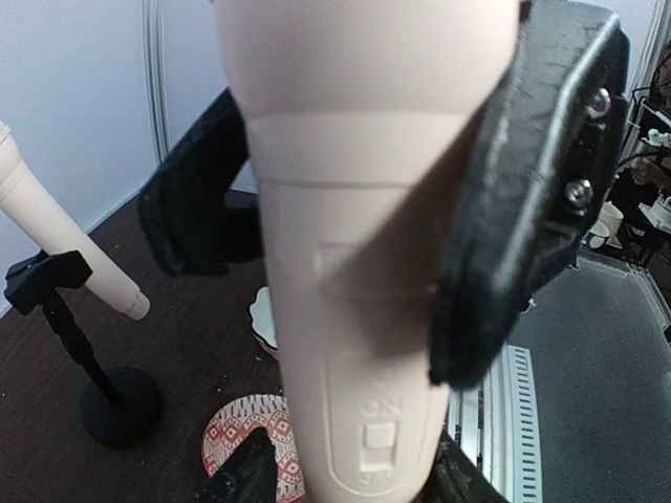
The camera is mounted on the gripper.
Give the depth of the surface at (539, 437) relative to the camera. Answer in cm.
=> It's roughly 36.6 centimetres from the lens.
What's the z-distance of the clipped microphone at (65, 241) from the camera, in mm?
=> Depth: 204 millimetres.
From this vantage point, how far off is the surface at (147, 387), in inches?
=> The surface at (147, 387) sits about 14.1 inches away.
